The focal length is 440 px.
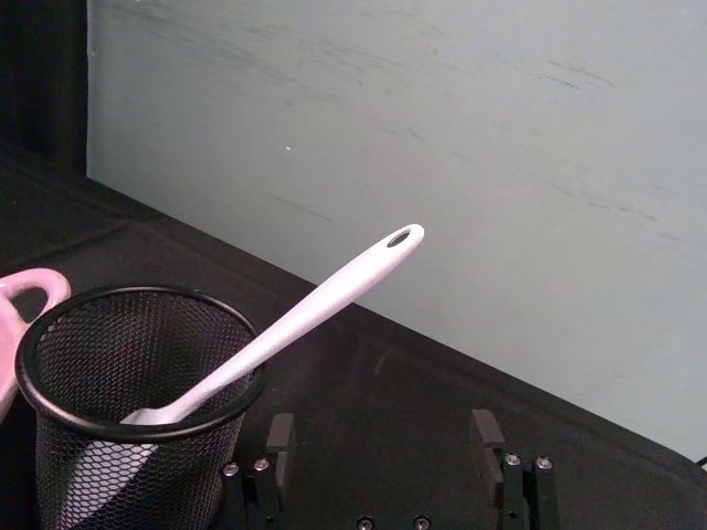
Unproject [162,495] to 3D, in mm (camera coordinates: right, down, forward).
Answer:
(-69, 83, 157)

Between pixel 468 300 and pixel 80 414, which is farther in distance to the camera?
pixel 468 300

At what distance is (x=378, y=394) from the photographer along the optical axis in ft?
1.11

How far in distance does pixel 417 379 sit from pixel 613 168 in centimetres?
45.6

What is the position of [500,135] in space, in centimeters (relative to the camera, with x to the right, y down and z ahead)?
(21.6, -19.1, 63.3)

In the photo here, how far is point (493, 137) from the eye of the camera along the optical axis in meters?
0.64

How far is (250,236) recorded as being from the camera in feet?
2.71

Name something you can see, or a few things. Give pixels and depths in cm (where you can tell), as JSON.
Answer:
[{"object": "spoon", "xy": [299, 320], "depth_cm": 17.0}, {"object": "cup", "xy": [134, 410]}]

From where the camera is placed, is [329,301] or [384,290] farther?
[384,290]

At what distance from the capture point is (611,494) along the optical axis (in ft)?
1.08

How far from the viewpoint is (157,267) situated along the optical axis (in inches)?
15.44

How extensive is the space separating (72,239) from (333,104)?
441mm

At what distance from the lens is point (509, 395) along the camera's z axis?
0.39 metres

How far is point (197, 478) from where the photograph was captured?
0.535 ft

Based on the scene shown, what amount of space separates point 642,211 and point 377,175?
0.39 m

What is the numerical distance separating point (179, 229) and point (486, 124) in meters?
0.45

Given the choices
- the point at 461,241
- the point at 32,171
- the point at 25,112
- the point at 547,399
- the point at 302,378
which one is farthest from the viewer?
the point at 25,112

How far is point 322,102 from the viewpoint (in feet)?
2.28
